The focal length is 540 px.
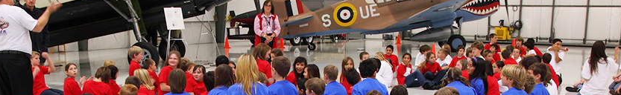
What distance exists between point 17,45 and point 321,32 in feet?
33.0

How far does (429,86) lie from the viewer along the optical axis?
6844 millimetres

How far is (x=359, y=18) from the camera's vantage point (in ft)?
42.1

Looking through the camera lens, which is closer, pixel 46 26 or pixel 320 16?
pixel 46 26

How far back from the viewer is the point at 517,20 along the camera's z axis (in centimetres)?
2004

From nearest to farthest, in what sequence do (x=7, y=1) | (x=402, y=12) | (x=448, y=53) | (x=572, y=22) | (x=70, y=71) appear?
(x=7, y=1) → (x=70, y=71) → (x=448, y=53) → (x=402, y=12) → (x=572, y=22)

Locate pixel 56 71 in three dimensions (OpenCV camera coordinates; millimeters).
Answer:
(-4581, 437, 9629)

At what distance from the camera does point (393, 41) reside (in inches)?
827

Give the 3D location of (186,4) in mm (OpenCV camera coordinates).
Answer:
(-2331, -816, 10053)

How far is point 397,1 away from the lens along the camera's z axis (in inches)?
487

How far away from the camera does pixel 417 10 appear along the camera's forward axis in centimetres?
1210

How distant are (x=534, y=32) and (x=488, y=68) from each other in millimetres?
16462

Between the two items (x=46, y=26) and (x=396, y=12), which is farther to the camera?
(x=396, y=12)

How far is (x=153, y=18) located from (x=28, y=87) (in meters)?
6.53

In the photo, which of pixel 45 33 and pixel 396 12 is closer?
pixel 45 33

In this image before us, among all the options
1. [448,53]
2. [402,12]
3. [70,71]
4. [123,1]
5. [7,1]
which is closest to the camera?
[7,1]

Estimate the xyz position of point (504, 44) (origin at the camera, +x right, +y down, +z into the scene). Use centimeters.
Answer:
(700, -9, 1961)

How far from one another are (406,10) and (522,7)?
31.5ft

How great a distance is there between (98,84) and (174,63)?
990 mm

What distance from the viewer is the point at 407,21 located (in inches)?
483

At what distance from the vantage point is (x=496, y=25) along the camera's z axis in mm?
20665

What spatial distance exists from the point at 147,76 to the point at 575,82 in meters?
6.10

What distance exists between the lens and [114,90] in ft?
16.1
